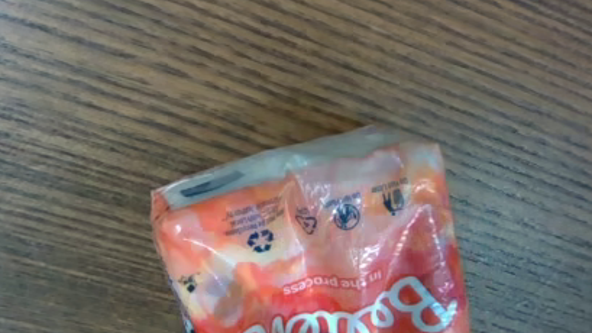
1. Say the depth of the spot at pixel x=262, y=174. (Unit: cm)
8.5 cm
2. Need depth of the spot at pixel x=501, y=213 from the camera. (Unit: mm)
118 mm
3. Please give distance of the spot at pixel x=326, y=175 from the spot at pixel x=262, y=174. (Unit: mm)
11 mm
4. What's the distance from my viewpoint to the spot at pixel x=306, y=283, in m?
0.084 m
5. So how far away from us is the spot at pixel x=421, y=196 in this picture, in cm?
8.8 cm
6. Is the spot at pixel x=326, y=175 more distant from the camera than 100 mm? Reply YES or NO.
NO
